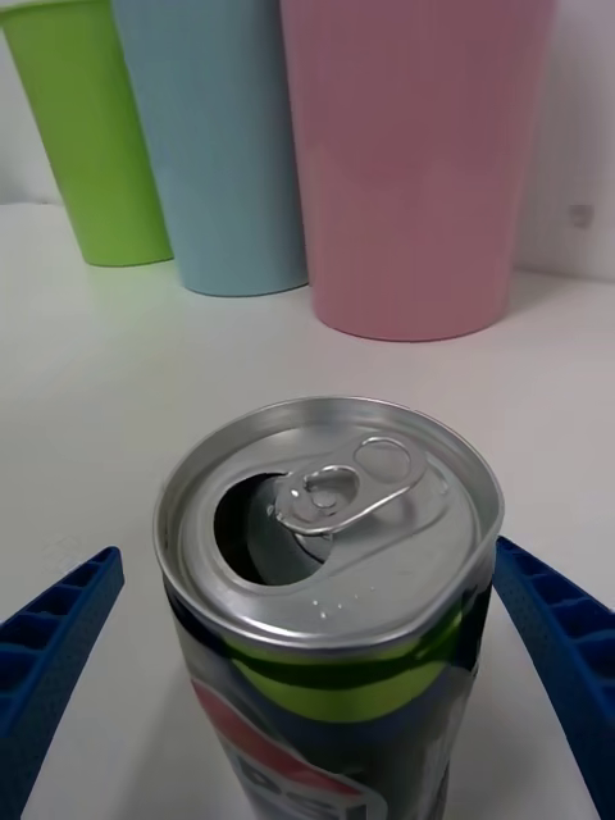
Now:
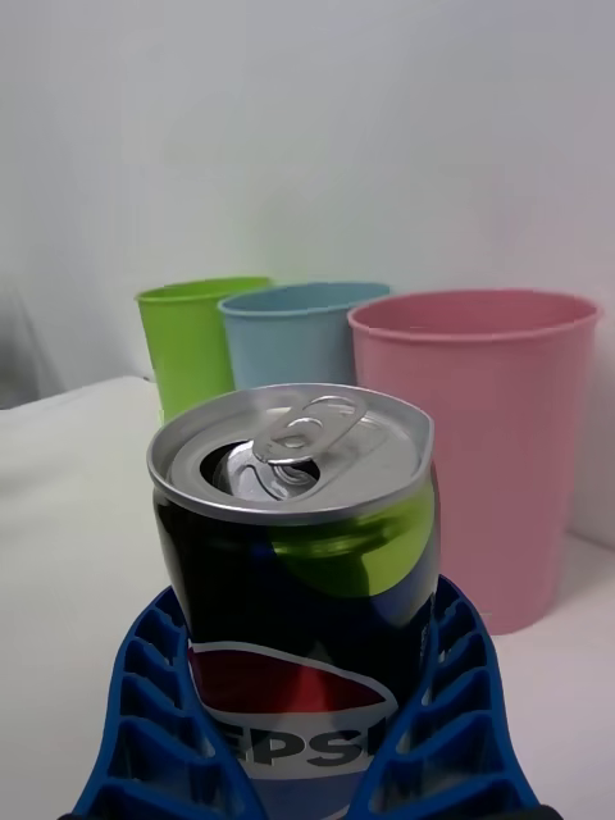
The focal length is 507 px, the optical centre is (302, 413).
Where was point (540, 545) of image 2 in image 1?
[496, 225]
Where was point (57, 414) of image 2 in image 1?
out of view
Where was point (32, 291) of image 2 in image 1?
out of view
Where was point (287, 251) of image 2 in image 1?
out of view
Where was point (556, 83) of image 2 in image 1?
out of view
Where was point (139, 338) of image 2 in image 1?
[27, 149]
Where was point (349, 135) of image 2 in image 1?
out of view
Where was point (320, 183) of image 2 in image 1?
out of view
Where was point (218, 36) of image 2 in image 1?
out of view
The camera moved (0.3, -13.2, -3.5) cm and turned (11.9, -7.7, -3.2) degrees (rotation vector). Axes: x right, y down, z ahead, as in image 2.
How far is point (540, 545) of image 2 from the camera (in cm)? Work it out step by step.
Same point in image 1: (496, 225)
Lens distortion: small
Without the rotation = (496, 225) rotated by (-11.9, 7.7, 3.2) degrees = (574, 343)
Disparity in y = 343 − 545 = -202 px
Pixels from centre = 343 − 413 = -70 px
Depth = (focal length × move down − pixels from centre × move ahead) ÷ disparity = (507 × (-13.2) − (-70) × (-3.5)) ÷ (-202) = (-6692.4 − 245) ÷ (-202) = -6937.4 ÷ (-202) = 34.3 cm
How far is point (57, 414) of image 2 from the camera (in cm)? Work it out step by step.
Same point in image 1: out of view, so can't triangulate
Estimated depth ≈ 89.5 cm
